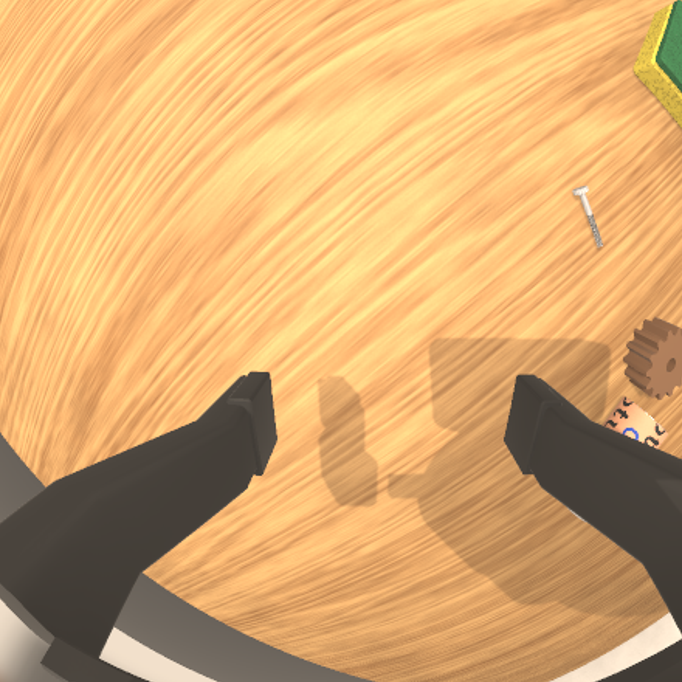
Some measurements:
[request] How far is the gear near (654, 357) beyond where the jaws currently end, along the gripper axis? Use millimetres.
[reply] Approximately 28 millimetres.
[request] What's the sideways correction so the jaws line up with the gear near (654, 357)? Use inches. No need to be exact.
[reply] Right: 5 inches.
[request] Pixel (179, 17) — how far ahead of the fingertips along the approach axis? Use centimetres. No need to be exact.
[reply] Approximately 4 centimetres.
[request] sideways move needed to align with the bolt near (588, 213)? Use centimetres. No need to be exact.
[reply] Right: 8 centimetres.
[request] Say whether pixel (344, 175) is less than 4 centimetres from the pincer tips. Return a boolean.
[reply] False
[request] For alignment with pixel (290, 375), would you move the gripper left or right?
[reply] Left.
